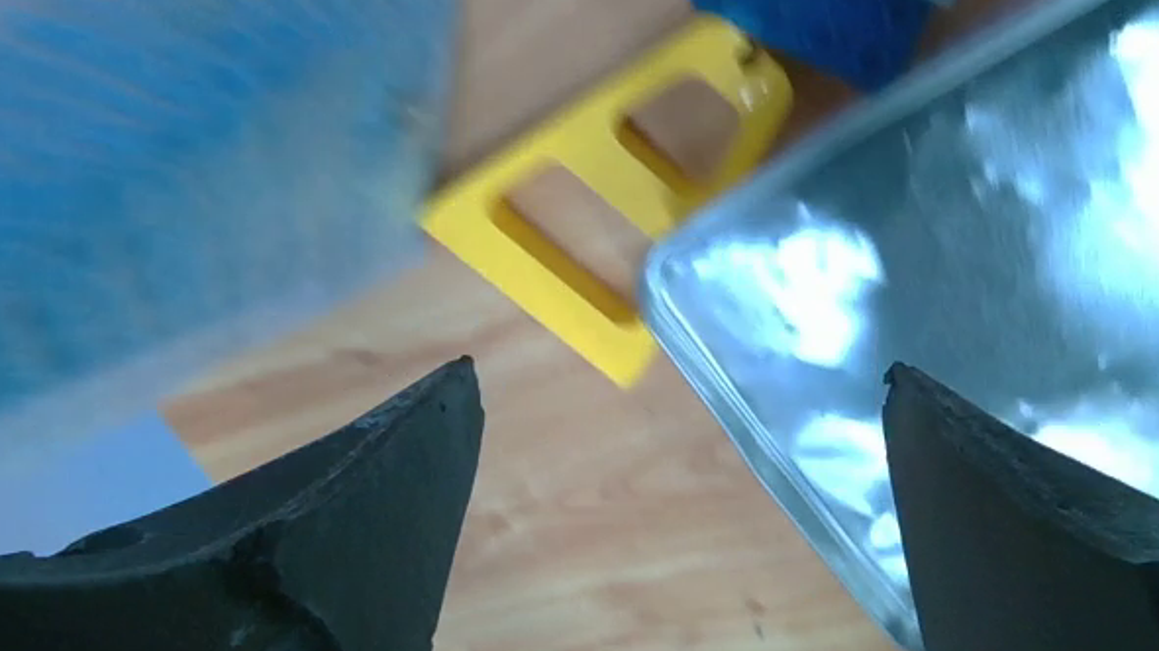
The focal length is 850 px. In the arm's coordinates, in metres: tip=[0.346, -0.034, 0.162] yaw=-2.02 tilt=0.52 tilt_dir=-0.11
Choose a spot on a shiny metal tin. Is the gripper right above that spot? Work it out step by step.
Shiny metal tin: at (1134, 224)
Where the gripper would land: (744, 215)
Gap right in the picture ≈ 0.099 m
Gap up in the picture ≈ 0.004 m
Picture right, in the arm's axes = (cos(yaw), sin(yaw)) = (cos(-2.02), sin(-2.02)) = (-0.434, -0.901)
Picture up, in the arm's axes = (-sin(yaw), cos(yaw)) = (0.901, -0.434)
Move = gap right × picture right + gap up × picture up = 0.099 × (-0.434, -0.901) + 0.004 × (0.901, -0.434) = (-0.039, -0.091) m
Target = tip + move = (0.346, -0.034) + (-0.039, -0.091) = (0.307, -0.125) m
Length of the move = √((-0.039)² + (-0.091)²) = 0.099 m
Lined up (within 0.02 m)? 0.099 ≥ 0.02, so no
